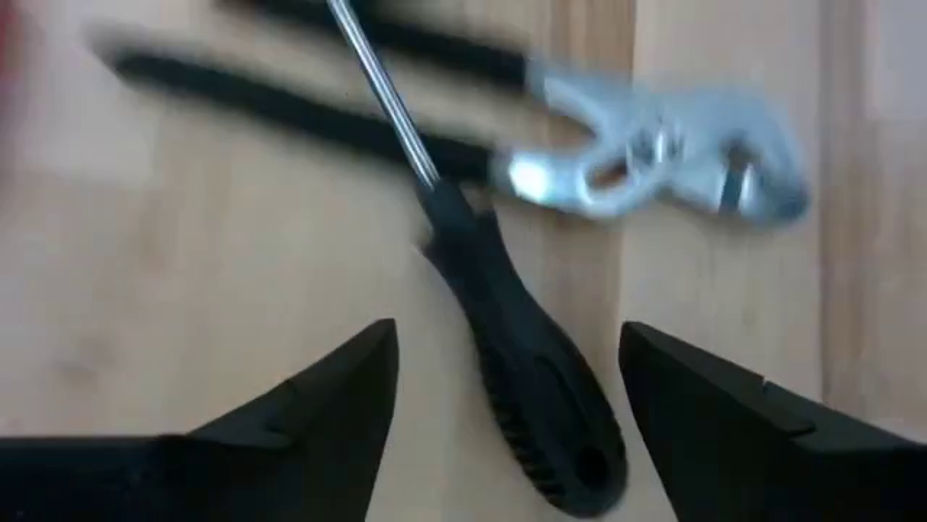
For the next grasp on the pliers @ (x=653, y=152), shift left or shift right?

Right.

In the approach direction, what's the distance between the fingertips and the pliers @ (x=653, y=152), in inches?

1.8 inches.

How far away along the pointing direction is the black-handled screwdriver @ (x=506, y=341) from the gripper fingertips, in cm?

0.6 centimetres.

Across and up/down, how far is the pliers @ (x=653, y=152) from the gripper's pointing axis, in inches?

1.7 inches right and 1.5 inches up.

